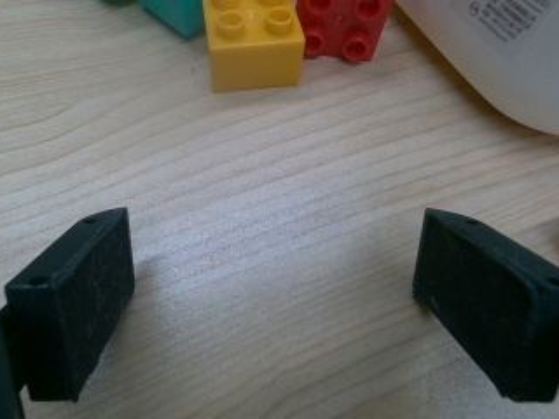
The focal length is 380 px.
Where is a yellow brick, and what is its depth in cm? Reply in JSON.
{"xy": [254, 30], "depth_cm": 12.4}
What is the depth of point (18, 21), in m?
0.157
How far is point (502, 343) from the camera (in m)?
0.063
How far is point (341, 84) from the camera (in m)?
0.139
